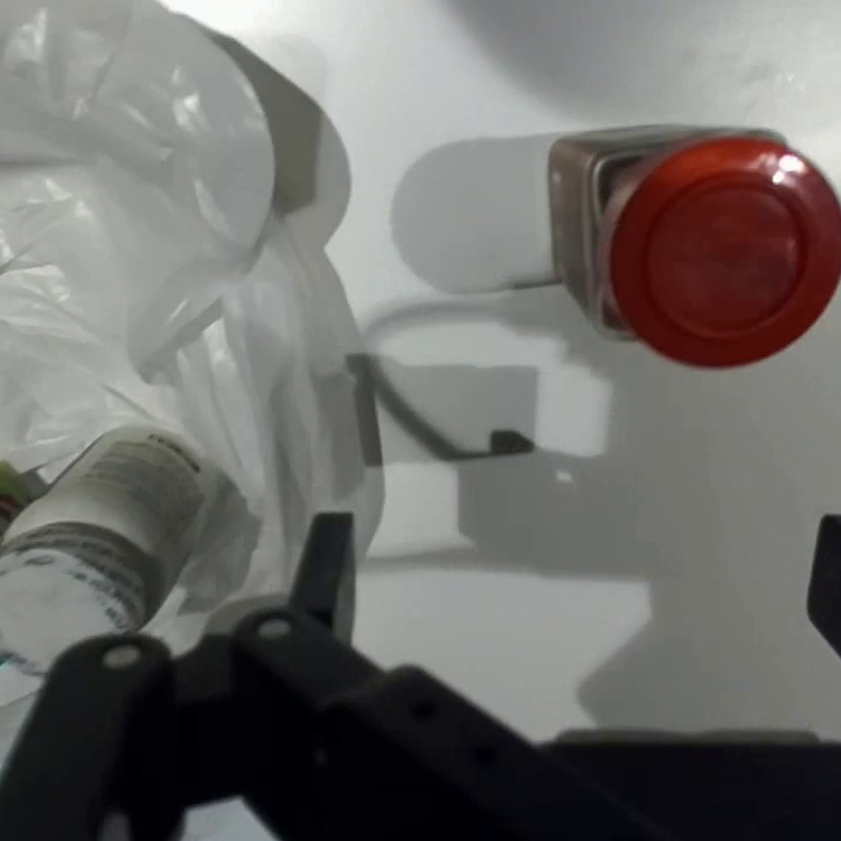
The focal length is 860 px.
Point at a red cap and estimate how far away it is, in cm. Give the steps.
Pixel: (730, 229)
Endpoints: (657, 351), (798, 154)
Size in the image = sqrt((798 - 657)**2 + (351 - 154)**2) = 242 px
Physical size ~ 4.3 cm
Distance = focal length * physical size / size in the image = 860 * 4.3 / 242 = 15.3 cm
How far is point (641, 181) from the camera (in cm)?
15.5
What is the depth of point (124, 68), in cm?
21.0
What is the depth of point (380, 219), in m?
0.264
